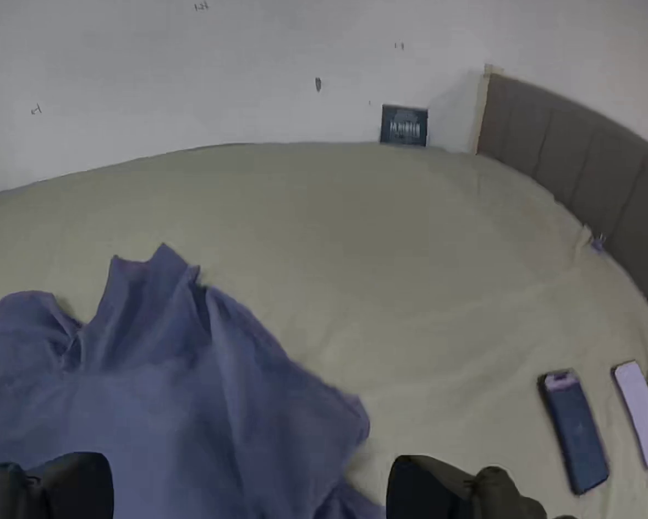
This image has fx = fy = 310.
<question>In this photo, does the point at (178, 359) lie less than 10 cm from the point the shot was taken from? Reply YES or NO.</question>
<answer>NO</answer>
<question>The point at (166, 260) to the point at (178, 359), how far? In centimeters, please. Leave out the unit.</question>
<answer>16.7</answer>
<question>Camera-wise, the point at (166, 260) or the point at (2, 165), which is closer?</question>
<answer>point at (166, 260)</answer>
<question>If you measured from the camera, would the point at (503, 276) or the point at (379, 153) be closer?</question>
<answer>point at (503, 276)</answer>
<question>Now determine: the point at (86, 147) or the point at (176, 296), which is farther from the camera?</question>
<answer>point at (86, 147)</answer>
